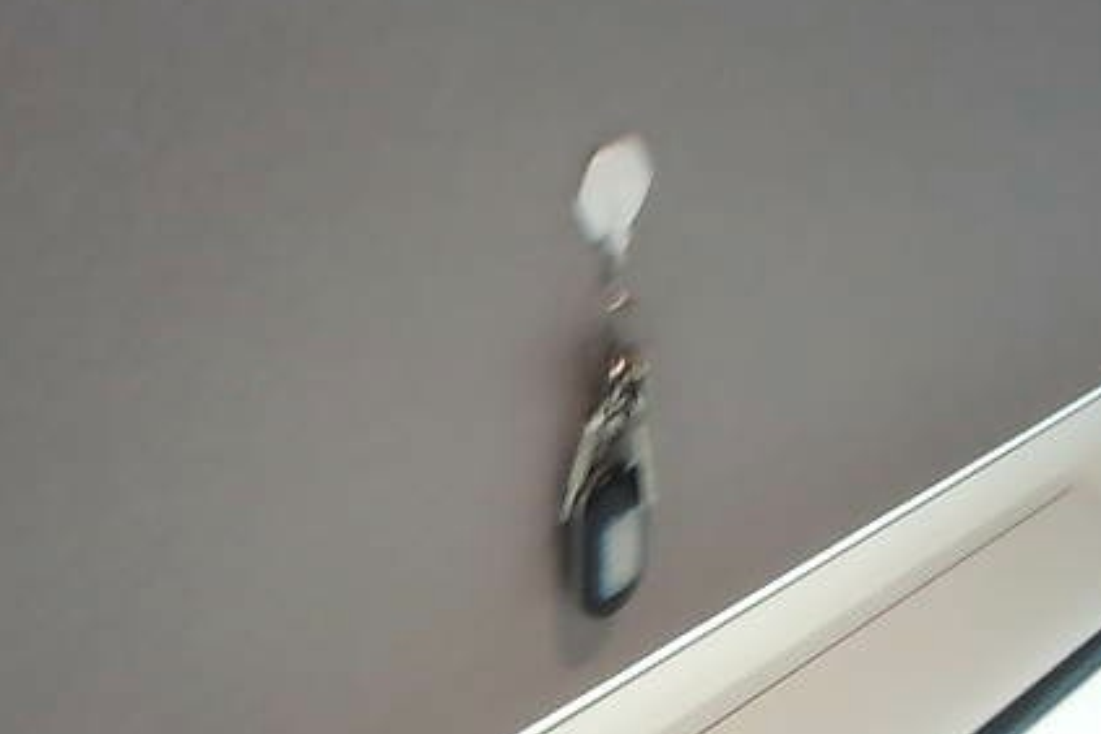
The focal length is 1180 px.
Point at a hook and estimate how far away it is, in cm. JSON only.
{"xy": [615, 183], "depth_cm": 38.9}
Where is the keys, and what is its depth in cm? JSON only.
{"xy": [605, 516], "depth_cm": 45.8}
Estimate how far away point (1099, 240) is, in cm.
65.7
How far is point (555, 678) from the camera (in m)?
0.500
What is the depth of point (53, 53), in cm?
25.8
